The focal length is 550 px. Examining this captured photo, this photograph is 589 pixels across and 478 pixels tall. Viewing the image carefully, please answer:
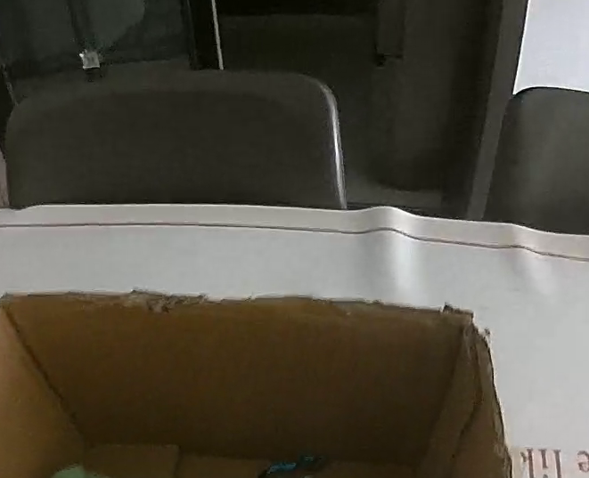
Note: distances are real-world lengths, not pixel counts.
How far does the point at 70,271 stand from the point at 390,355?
353mm

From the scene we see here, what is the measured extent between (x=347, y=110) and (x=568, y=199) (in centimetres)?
167.2

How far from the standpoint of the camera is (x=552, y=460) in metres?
0.327

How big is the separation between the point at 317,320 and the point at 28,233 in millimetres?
427

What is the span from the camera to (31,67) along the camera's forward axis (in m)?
1.460

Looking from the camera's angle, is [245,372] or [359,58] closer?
[245,372]

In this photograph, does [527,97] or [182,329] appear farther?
[527,97]

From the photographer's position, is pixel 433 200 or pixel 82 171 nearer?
pixel 82 171

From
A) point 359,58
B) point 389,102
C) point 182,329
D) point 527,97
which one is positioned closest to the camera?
point 182,329

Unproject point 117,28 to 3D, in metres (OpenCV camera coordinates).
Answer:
(-0.465, -0.601, 1.376)

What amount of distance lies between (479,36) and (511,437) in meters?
1.304

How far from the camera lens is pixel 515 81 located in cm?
123.5

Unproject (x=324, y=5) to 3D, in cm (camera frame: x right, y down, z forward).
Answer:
(17.7, -137.3, 299.2)

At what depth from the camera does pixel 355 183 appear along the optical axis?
1.774 m

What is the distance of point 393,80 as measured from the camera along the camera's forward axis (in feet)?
5.083

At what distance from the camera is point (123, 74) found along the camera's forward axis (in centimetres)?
147.0

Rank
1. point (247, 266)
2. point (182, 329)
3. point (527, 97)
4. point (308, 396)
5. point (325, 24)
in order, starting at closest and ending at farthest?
point (182, 329) < point (308, 396) < point (247, 266) < point (527, 97) < point (325, 24)

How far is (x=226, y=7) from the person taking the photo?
9.996ft

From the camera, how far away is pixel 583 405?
360 mm

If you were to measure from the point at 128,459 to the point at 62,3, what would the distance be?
4.564 feet

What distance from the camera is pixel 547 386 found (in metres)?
0.374

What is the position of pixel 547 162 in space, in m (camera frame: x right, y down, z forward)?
(0.262, -0.092, 0.534)

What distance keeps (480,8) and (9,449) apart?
1466 millimetres
